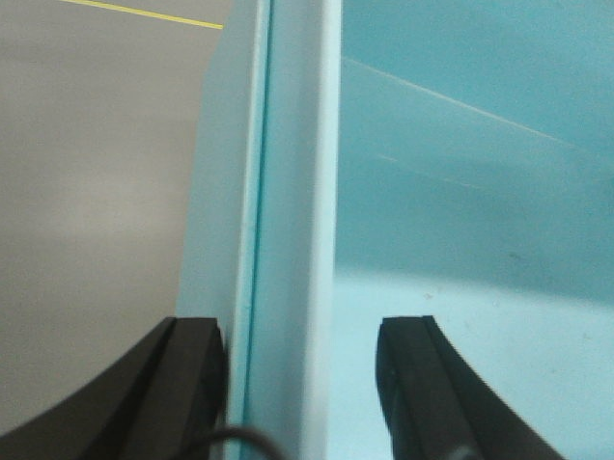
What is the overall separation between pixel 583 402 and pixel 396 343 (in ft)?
0.719

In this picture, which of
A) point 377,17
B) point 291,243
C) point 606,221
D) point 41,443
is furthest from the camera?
point 606,221

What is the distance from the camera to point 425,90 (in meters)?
0.241

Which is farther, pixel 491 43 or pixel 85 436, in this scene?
pixel 491 43

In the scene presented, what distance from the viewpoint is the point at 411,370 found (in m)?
0.086

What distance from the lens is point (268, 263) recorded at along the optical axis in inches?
4.24

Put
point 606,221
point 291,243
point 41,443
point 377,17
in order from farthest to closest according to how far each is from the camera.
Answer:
point 606,221 → point 377,17 → point 291,243 → point 41,443

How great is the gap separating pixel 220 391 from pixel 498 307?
0.177 meters

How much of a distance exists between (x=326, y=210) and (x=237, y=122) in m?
0.058

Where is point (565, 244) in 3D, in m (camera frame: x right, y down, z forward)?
(0.143, 0.008, 0.270)

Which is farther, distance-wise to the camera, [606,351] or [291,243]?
[606,351]

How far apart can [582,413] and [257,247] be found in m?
0.228

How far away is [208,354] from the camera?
9.3 centimetres

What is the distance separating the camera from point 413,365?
0.087 meters

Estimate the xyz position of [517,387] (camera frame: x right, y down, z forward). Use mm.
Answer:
(100, 74, 232)

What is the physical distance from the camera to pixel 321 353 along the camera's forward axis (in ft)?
0.277

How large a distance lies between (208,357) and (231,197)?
0.051 meters

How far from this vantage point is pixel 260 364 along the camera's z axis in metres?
0.101

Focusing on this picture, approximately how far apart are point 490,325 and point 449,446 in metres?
0.181

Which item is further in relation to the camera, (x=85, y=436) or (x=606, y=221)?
(x=606, y=221)

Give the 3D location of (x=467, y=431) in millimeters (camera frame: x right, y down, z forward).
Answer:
(23, 29, 72)

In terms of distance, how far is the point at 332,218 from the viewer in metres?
0.089

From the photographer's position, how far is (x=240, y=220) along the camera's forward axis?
11.9 cm
